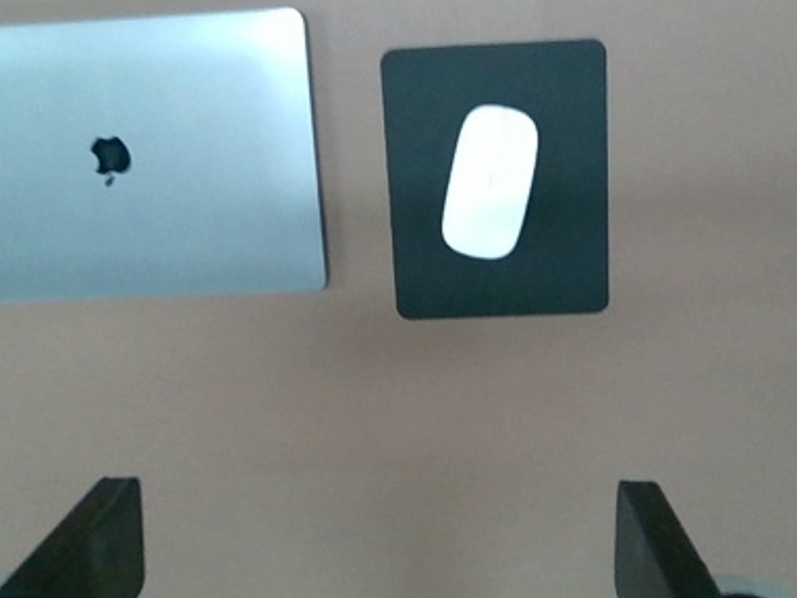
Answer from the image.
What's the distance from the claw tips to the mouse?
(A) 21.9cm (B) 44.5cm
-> (B) 44.5cm
